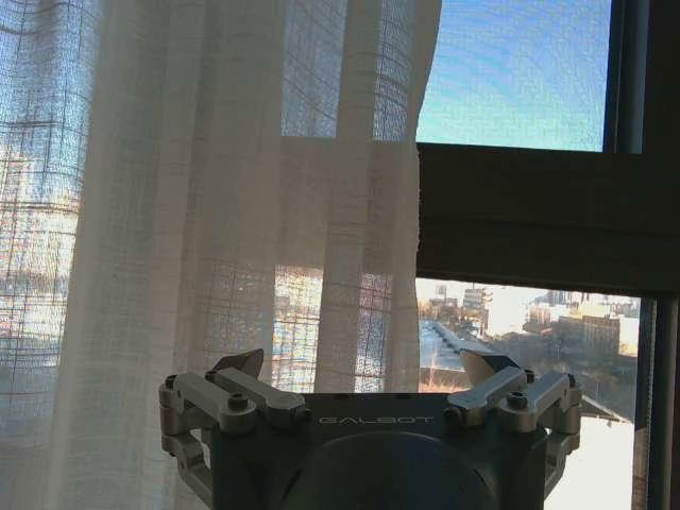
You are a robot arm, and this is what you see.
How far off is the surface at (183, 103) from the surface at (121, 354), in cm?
21.5cm

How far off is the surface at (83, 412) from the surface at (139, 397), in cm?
4.4cm

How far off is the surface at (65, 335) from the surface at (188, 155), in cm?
17.7cm

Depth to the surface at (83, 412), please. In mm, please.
336mm

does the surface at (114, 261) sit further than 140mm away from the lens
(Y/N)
Y

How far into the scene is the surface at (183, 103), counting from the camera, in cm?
35.0cm

